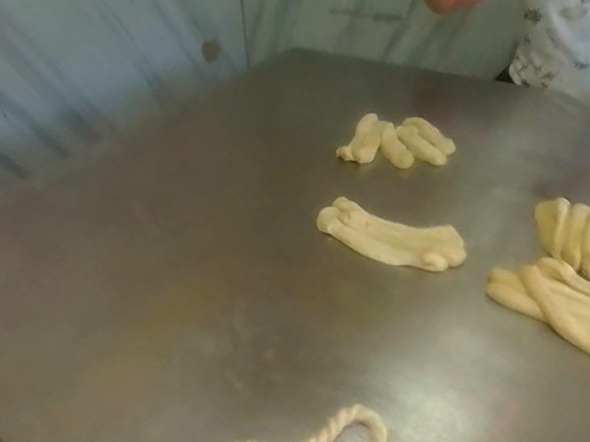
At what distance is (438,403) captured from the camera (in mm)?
442

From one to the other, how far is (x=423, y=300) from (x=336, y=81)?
2.176ft

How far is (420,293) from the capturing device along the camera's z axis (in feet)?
1.84

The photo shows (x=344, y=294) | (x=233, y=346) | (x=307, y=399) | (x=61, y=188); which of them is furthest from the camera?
(x=61, y=188)

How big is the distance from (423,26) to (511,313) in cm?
123.8

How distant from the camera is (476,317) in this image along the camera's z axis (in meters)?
0.53

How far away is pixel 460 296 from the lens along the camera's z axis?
0.55m

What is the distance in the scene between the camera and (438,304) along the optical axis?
54.3cm

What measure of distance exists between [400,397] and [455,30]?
140.8 centimetres

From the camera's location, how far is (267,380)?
0.49 m

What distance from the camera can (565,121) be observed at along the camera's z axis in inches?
44.66

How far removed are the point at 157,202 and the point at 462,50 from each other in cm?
125.1

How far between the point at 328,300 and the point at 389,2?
1357mm

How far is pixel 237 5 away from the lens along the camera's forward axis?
1934mm

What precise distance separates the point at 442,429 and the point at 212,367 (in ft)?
0.80

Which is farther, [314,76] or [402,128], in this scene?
[314,76]

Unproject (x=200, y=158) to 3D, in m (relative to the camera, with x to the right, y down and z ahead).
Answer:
(-0.178, -0.117, 0.849)

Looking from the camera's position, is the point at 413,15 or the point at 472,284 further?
the point at 413,15

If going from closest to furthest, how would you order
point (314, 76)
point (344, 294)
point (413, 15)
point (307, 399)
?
1. point (307, 399)
2. point (344, 294)
3. point (314, 76)
4. point (413, 15)

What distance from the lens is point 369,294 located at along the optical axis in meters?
0.57

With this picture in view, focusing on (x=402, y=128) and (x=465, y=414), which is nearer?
(x=465, y=414)

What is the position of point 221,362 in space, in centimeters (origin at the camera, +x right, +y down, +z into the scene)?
(-8.1, 15.7, 50.2)

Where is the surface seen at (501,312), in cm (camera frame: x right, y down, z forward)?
(24.5, 10.9, 53.2)
